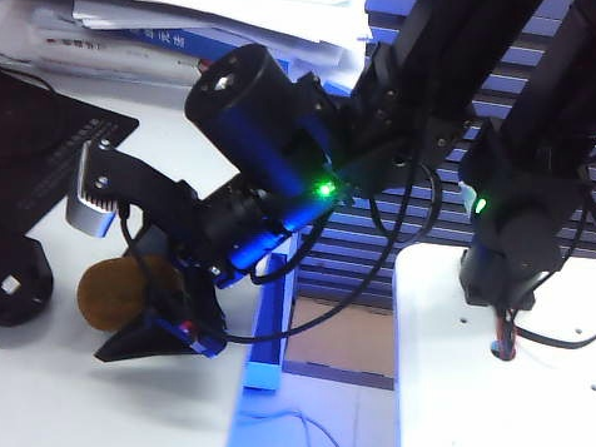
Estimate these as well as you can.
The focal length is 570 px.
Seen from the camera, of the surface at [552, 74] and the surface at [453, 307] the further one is the surface at [453, 307].
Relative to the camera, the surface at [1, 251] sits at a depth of 16.7 inches.
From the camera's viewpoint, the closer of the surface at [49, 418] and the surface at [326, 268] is the surface at [49, 418].
